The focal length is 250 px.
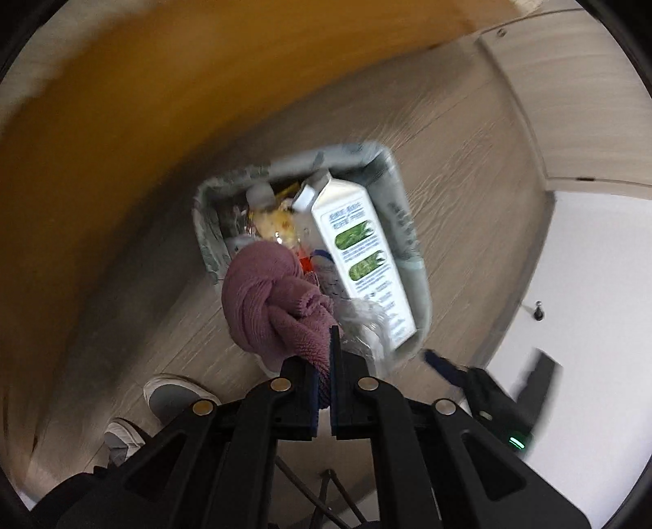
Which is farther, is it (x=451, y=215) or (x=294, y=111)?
(x=451, y=215)

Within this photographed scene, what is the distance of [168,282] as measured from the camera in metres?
0.374

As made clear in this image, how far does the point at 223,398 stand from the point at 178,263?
284 mm

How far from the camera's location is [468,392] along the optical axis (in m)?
0.209

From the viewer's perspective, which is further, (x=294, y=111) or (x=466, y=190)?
(x=466, y=190)

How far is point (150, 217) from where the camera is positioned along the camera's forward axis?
1.123 ft

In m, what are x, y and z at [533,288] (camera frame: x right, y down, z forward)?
(0.825, 0.055, 0.736)

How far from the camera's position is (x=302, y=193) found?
10.27 inches

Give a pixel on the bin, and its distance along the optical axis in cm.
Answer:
(407, 232), 27.6 cm

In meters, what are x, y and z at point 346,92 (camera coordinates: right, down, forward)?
(0.049, -0.390, 0.437)

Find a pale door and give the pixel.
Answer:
(578,101)

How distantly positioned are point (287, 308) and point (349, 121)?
482mm

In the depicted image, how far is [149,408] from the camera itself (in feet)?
1.255

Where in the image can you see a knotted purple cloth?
[273, 305]

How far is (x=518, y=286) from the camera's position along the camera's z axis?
79.3 cm

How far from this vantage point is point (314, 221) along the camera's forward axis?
10.48 inches

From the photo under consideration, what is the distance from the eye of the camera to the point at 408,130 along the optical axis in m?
0.510

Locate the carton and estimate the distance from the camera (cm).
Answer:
(359,252), 28.4 cm

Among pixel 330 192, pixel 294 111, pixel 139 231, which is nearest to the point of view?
pixel 330 192

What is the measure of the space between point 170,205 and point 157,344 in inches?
9.85

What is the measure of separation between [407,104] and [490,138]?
1.351ft
